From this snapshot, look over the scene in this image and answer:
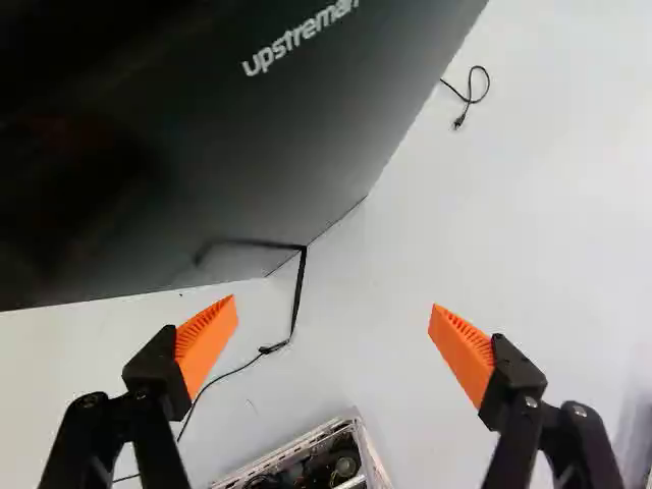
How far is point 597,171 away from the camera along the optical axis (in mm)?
964

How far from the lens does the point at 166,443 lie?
0.284ft

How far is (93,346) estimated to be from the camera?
0.776m

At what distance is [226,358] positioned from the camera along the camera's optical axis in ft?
2.657

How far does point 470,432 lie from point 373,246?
0.740m

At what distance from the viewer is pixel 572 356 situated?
90.2cm

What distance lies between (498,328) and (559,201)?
0.562 metres

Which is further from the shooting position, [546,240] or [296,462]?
[546,240]

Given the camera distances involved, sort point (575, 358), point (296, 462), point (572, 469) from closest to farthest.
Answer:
1. point (572, 469)
2. point (296, 462)
3. point (575, 358)

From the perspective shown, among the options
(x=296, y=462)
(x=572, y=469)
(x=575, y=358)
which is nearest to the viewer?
(x=572, y=469)

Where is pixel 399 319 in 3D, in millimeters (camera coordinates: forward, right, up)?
(869, 233, -231)

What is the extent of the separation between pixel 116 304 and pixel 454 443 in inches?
48.95

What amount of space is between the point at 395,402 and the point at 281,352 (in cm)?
43.1

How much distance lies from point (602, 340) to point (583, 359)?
11.2cm

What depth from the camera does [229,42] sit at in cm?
11.4

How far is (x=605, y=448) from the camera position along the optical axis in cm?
8.5

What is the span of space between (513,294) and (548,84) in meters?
0.886

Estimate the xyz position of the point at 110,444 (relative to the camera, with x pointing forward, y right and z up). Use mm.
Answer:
(101, -96, -82)

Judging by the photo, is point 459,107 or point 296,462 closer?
point 296,462

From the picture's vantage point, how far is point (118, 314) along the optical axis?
2.603 feet

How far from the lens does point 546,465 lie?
86.1cm

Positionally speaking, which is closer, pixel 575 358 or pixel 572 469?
pixel 572 469

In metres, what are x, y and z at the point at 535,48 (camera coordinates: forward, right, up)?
(0.988, 0.845, 0.867)
